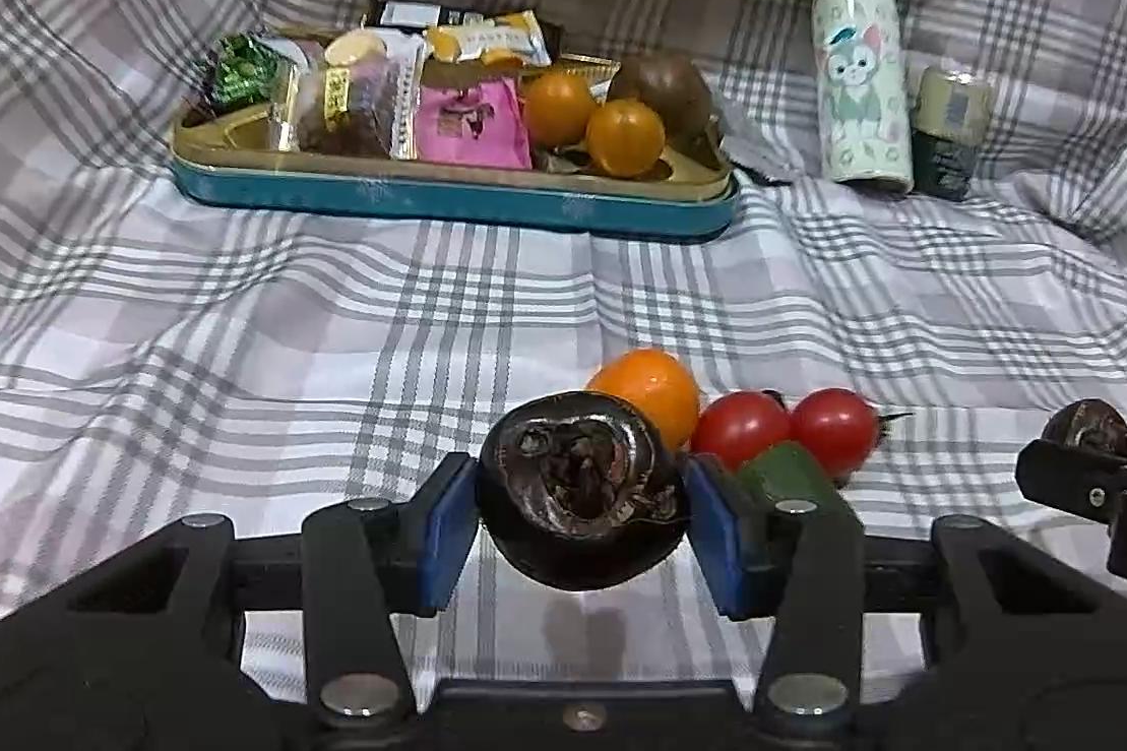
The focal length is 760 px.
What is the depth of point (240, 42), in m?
0.400
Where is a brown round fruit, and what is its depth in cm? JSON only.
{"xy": [667, 82], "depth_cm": 40.2}
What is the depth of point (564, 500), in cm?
13.6
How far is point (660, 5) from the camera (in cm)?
53.0
